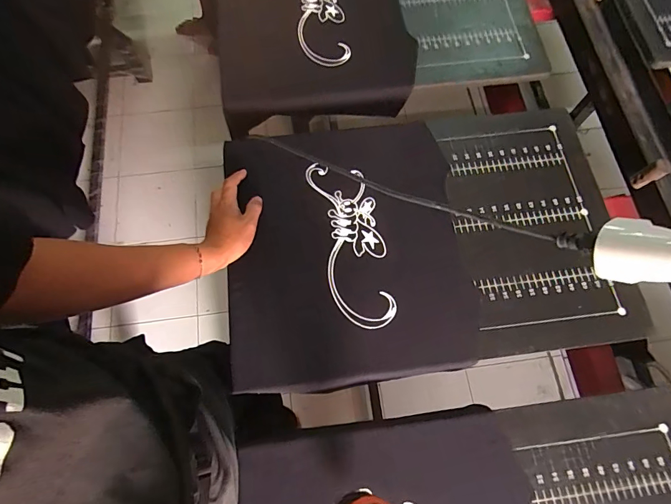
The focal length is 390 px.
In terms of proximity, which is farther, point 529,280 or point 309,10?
point 309,10

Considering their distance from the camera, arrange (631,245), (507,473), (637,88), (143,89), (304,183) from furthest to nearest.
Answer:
(143,89), (637,88), (304,183), (507,473), (631,245)

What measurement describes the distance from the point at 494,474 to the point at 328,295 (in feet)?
1.023

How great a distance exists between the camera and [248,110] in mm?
707

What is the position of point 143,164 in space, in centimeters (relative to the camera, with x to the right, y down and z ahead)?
(-89.1, -40.7, 180.7)

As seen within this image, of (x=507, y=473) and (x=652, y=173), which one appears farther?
(x=652, y=173)

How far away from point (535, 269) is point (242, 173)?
472 mm

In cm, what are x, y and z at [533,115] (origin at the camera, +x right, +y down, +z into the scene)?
(35.3, -24.4, 69.4)

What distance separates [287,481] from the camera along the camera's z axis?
1.654ft

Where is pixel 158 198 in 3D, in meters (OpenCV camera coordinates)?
(-0.795, -0.243, 1.750)

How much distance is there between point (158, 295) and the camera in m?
1.460

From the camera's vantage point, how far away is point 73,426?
0.252 metres

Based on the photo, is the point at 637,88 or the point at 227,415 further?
the point at 637,88

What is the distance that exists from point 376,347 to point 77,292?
369 mm

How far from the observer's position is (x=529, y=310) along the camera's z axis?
1.858 ft

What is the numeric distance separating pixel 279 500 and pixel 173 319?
1127 millimetres

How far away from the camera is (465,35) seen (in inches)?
28.94

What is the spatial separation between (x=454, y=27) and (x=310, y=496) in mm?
828

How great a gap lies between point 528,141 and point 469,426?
472 millimetres

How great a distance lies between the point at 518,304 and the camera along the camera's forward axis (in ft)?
1.867

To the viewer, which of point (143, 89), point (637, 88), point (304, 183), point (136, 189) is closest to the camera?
point (304, 183)

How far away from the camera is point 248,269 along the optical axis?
58.0cm

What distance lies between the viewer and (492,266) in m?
0.583
